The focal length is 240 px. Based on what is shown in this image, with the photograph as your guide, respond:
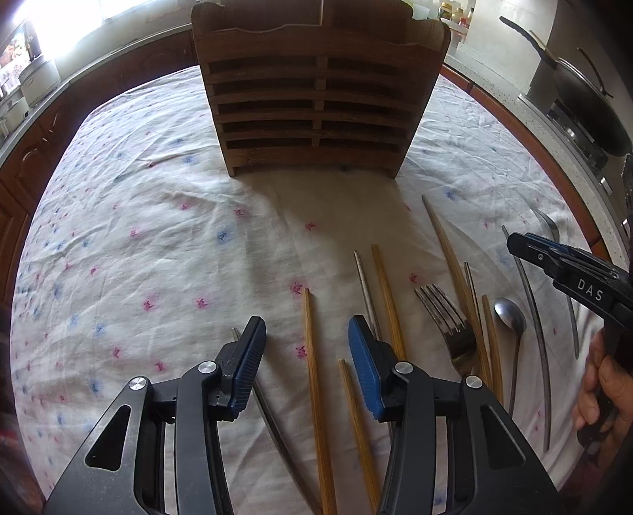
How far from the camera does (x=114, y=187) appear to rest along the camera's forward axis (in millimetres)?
176

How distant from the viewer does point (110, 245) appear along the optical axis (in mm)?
147

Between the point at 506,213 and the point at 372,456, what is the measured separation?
0.246 meters

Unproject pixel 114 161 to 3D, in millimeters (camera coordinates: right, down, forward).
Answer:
(-213, -111, 195)

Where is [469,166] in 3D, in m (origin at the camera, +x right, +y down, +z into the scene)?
(0.182, -0.103, 0.211)

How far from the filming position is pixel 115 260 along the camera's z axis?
14.2cm

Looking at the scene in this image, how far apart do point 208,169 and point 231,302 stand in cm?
11.7

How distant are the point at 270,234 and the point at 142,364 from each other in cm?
11.7

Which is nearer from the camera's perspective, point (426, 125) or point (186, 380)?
point (186, 380)

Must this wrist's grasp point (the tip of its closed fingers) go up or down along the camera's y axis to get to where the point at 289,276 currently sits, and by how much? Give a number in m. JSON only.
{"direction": "up", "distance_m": 0.025}

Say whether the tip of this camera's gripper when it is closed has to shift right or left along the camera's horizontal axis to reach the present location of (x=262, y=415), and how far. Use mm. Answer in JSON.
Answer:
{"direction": "left", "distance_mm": 22}

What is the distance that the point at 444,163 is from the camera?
208 mm

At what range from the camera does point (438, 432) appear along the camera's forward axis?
4.00 inches

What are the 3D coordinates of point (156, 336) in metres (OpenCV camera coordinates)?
(-0.088, 0.045, 0.122)

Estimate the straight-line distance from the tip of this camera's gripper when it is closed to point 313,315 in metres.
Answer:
0.007

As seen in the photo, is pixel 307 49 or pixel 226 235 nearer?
pixel 307 49

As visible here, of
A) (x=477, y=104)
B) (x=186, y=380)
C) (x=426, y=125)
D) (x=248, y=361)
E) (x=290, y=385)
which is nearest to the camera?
(x=186, y=380)

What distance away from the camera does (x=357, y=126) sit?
15.0 centimetres

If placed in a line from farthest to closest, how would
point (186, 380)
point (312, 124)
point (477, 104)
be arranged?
point (477, 104)
point (312, 124)
point (186, 380)

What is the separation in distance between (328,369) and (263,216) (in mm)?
105

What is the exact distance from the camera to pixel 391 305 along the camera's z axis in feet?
0.446

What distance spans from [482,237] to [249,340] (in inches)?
7.68

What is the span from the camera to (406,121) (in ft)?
0.462

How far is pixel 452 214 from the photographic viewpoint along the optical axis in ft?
0.575

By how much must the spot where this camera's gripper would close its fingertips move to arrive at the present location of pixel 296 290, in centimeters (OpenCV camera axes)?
(-0.5, -1.7, 1.0)

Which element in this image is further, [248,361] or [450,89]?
[450,89]

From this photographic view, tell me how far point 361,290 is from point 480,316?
0.300 ft
